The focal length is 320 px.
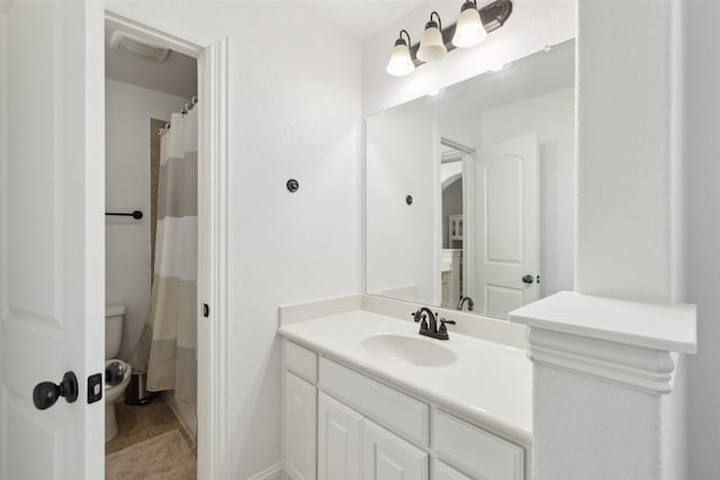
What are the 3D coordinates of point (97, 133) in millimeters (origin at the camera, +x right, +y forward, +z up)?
(-590, 711, 240)

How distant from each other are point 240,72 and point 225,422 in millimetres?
1562

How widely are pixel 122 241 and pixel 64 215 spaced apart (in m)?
1.98

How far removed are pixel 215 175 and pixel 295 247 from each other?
1.68 feet

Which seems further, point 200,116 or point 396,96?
point 396,96

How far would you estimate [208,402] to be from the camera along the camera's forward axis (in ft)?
4.53

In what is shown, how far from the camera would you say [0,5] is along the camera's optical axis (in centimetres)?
97

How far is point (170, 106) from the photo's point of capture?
2613 mm

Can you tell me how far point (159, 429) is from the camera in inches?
79.9

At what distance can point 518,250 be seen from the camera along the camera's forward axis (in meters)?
1.36

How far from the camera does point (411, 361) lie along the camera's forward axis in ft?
4.68

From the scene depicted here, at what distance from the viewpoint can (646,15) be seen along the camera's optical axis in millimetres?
481

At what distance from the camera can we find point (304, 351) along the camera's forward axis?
4.65 ft

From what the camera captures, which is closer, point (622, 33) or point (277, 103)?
point (622, 33)

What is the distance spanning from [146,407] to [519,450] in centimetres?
257

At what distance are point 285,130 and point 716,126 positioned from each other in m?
1.50

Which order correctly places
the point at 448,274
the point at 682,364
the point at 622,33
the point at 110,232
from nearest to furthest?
1. the point at 622,33
2. the point at 682,364
3. the point at 448,274
4. the point at 110,232

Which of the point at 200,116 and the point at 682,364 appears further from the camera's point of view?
the point at 200,116

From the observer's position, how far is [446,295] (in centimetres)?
159

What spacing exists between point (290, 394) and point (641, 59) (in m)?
1.62

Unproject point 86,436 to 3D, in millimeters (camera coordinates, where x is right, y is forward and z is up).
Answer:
(-595, 688, -428)

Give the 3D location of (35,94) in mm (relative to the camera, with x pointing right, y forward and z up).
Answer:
(-844, 823, 378)

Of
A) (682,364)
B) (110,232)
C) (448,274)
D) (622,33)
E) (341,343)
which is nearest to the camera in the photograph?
(622,33)
